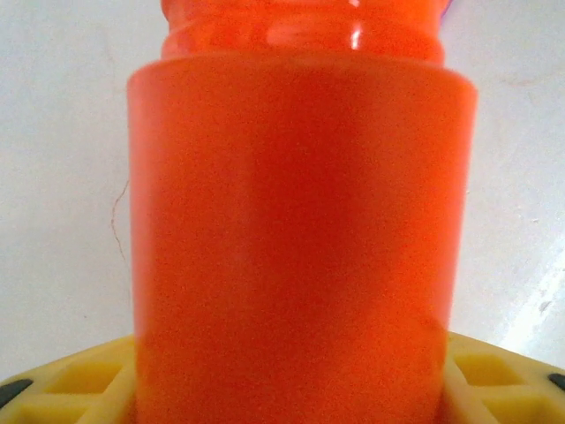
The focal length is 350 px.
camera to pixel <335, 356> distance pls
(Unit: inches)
Roughly 2.0 in.

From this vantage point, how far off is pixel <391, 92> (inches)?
The depth is 1.9 in.

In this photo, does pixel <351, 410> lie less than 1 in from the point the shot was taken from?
No

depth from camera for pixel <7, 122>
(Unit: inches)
Somewhere near 9.4 in.

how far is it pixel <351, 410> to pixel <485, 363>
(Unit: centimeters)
3.4 cm

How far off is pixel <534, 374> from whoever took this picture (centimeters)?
I'd estimate 6.2 cm.

